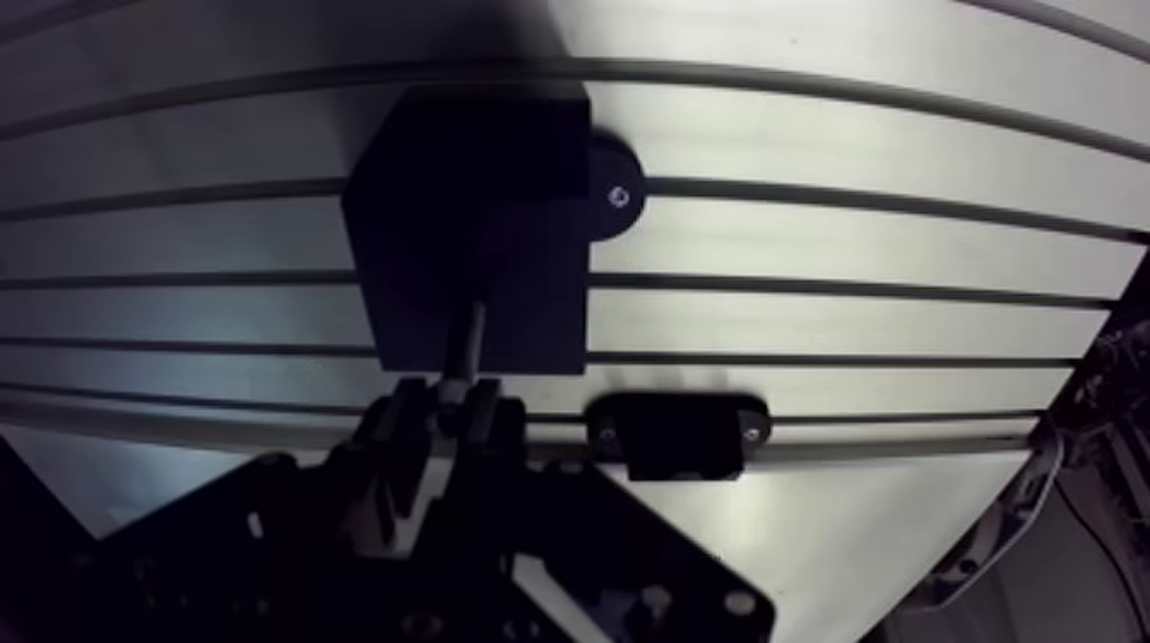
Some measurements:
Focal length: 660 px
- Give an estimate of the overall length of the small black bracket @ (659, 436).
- 0.101 meters
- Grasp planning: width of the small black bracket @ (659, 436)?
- 0.047 meters
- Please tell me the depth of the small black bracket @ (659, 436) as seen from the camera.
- 0.346 meters
